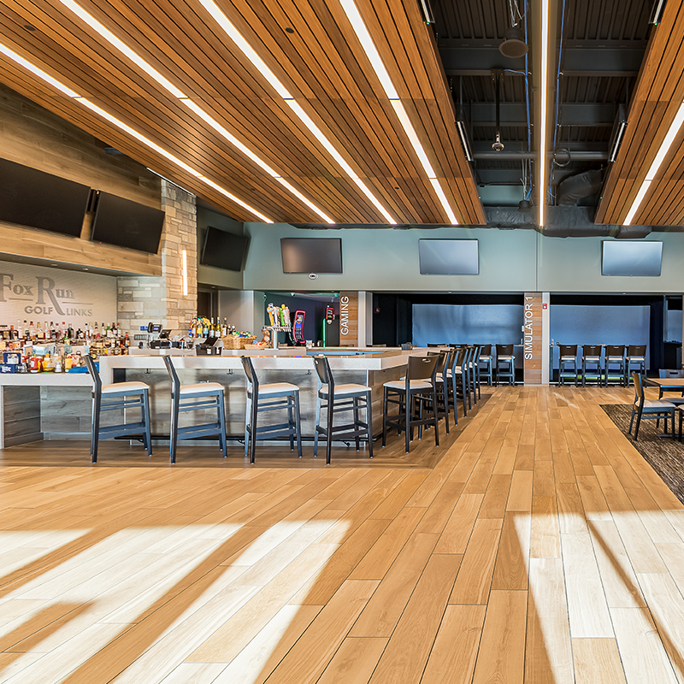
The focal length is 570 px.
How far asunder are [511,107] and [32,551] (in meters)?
7.69

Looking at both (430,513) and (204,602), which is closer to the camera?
(204,602)

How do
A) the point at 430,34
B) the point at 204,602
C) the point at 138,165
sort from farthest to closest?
the point at 138,165 > the point at 430,34 > the point at 204,602

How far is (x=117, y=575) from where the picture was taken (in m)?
2.58

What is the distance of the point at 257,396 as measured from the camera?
16.3ft

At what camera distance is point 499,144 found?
22.8 ft

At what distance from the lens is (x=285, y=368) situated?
17.5 ft

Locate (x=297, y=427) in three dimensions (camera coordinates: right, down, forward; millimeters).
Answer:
(-395, 763, 5121)

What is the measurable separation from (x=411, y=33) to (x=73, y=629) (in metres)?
4.16

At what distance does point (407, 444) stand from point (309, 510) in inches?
79.4

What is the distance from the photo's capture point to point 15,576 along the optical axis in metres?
2.58

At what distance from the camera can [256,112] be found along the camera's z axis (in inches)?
225

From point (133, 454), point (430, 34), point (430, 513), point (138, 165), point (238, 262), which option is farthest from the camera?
point (238, 262)

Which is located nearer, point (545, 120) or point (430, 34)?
point (430, 34)

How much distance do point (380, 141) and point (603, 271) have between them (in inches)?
330

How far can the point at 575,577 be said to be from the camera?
8.32ft

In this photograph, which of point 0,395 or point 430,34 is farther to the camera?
point 0,395

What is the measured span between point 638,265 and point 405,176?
24.5 ft

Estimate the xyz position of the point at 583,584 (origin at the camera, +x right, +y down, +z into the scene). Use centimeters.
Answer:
(104, 105, 246)

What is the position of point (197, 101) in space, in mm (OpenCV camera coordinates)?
(-1381, -2308, 5473)

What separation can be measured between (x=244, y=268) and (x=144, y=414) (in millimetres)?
8293

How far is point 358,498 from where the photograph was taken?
12.6ft

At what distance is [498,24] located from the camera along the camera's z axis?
5914mm
